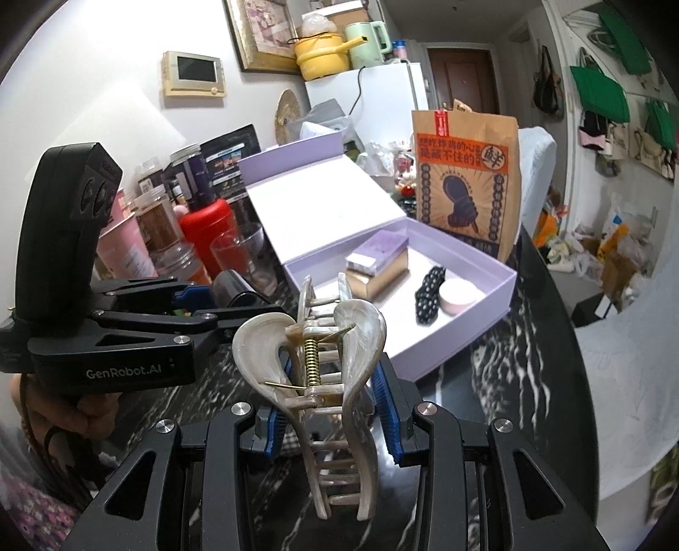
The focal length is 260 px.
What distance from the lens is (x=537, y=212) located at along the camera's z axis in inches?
19.59

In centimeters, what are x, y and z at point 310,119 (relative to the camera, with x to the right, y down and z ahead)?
(-6.8, -48.4, 62.8)

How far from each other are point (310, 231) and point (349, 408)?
0.35 meters

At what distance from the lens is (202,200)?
1.302 feet

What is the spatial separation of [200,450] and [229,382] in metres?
0.25

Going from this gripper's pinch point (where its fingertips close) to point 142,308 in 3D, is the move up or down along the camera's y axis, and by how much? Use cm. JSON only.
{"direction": "up", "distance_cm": 2.4}

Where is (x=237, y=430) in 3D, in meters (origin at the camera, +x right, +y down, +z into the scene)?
(-0.030, 0.043, 0.068)

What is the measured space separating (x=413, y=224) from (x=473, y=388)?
27.9 centimetres

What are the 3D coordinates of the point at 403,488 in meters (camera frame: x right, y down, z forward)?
(0.056, 0.163, 0.162)

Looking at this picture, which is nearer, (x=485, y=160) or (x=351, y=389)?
(x=351, y=389)

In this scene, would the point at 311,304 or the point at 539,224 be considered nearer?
the point at 311,304

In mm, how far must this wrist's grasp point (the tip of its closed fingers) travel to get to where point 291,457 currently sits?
146

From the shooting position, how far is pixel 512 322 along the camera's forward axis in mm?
268

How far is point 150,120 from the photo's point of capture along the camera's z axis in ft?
1.24

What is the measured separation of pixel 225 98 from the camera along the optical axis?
2.033 ft

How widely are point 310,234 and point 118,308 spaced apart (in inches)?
12.14

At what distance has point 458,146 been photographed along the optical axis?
286 millimetres

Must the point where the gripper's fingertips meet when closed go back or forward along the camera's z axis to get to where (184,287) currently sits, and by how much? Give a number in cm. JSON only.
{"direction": "forward", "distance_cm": 3.2}

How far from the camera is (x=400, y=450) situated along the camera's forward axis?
0.210ft

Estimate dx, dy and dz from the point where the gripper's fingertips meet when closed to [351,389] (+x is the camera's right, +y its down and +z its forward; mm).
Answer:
(4, -7, -55)

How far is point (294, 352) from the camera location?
0.315 feet

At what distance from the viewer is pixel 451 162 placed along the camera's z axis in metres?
0.31

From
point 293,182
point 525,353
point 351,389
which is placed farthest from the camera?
point 293,182

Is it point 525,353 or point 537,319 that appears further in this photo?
point 537,319

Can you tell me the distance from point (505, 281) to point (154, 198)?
502mm

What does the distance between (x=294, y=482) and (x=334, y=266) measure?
305 mm

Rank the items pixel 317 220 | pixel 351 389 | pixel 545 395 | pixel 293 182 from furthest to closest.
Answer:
pixel 293 182
pixel 317 220
pixel 545 395
pixel 351 389
